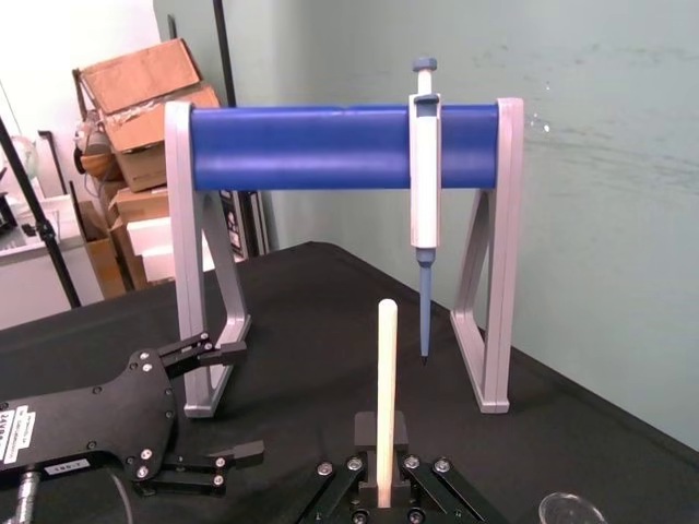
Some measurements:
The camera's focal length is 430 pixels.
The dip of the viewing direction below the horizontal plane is 26 deg.
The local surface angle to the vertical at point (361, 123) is 22 deg.
